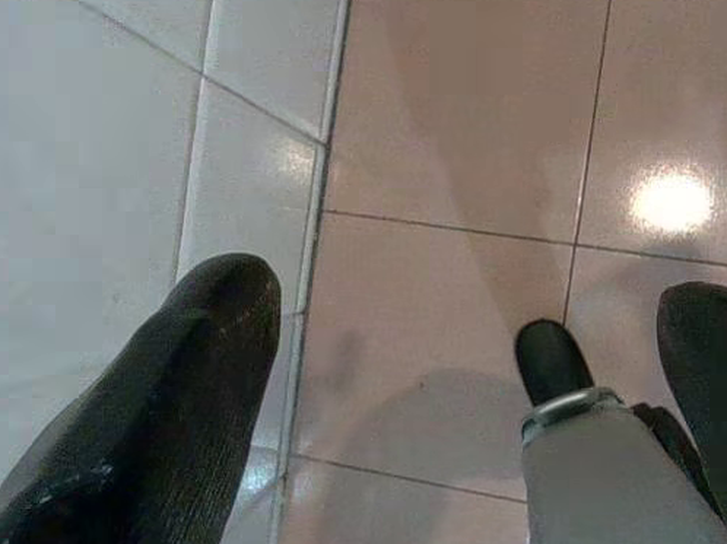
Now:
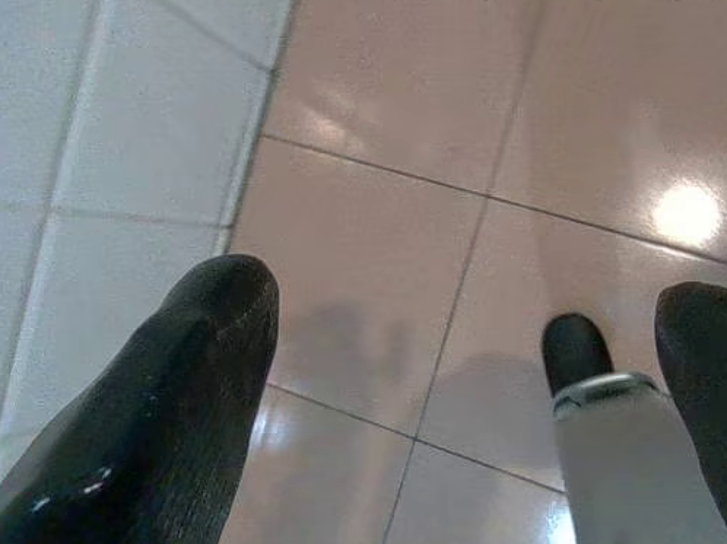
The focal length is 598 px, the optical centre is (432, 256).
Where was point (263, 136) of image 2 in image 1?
[323, 211]
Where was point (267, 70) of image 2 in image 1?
[322, 144]
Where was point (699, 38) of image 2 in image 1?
out of view
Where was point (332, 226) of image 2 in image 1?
[413, 295]
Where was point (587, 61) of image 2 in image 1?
[657, 92]
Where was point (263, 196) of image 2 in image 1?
[333, 274]
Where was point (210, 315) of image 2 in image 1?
on the gripper
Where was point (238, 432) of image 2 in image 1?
on the gripper
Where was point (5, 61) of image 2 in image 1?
[123, 202]
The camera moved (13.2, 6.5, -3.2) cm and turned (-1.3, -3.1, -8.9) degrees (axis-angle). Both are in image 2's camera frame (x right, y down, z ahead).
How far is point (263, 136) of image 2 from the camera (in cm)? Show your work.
In image 1: (323, 211)
Lens distortion: small
Without the rotation = (323, 211) rotated by (1.3, 3.1, 8.9) degrees = (365, 184)
Shift in x = 365 − 263 = 102 px
Pixels from centre = 365 − 432 = -67 px
Depth = (focal length × move right − pixels from centre × move ahead) / shift = (598 × 13.2 − (-67) × (-3.2)) / 102 = (7893.6 − 214.4) / 102 = 7679.2 / 102 = 75.3 cm
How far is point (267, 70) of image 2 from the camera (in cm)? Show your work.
In image 1: (322, 144)
Lens distortion: small
Without the rotation = (322, 144) rotated by (1.3, 3.1, 8.9) degrees = (374, 118)
Shift in x = 374 − 267 = 107 px
Pixels from centre = 374 − 432 = -58 px
Depth = (focal length × move right − pixels from centre × move ahead) / shift = (598 × 13.2 − (-58) × (-3.2)) / 107 = (7893.6 − 185.6) / 107 = 7708 / 107 = 72.0 cm
